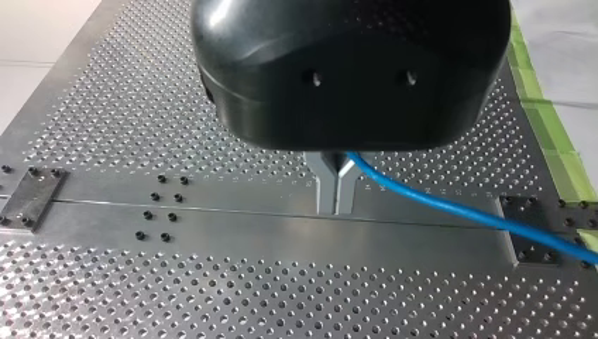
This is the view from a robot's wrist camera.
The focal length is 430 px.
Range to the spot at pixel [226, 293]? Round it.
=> 19 inches
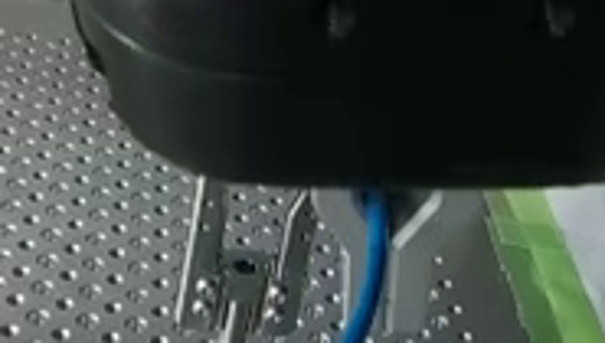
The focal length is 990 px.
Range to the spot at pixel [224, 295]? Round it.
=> 10 inches
